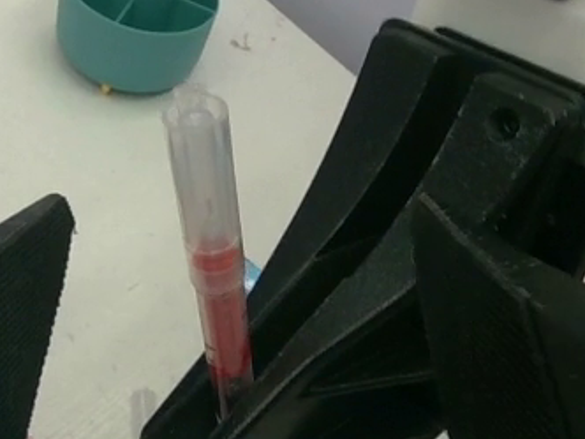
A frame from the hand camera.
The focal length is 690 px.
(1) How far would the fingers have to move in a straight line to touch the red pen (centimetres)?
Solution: I estimate 2 cm.
